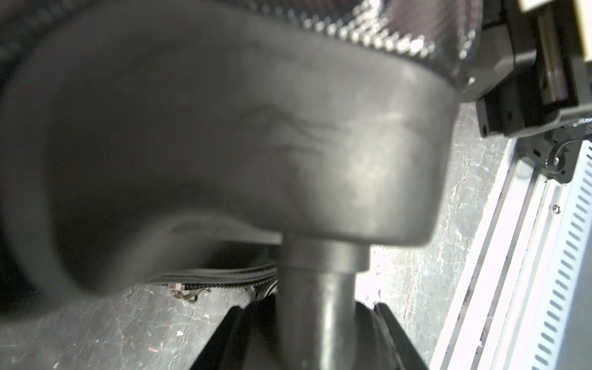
The spot at column 125, row 353 is how far from the camera? Measure in centimetres. Roughly is fine. Write numbers in words.
twenty-two centimetres

What's the 3D distance the spot at column 590, row 246 to the spot at column 522, row 319? Measure in centimetres. Roughly is fine. Write numbers in words.
thirteen centimetres

What is the distance between the camera and the spot at column 522, row 319? Measure in centimetres. Roughly is fine. Write numbers in words.
twenty-eight centimetres

How far is the spot at column 515, row 242 from me, looking through this camera? Measure in centimetres. Roughly is fine. Write numbers in words.
twenty-nine centimetres

